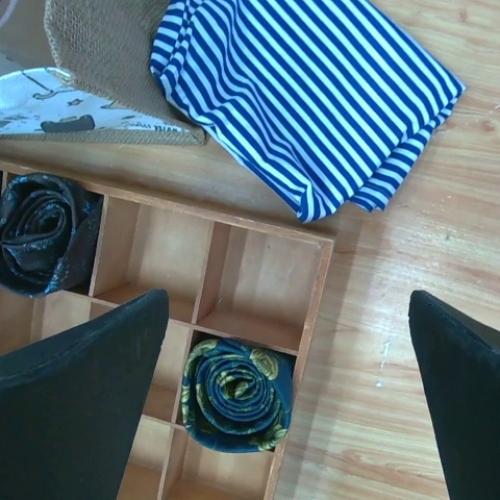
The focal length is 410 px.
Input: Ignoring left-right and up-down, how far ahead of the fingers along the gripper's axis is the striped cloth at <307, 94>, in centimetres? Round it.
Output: 21cm
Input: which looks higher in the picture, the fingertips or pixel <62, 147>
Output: Pixel <62, 147>
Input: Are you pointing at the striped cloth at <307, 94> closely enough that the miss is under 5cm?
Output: Yes
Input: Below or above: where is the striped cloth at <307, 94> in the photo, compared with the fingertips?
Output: Above
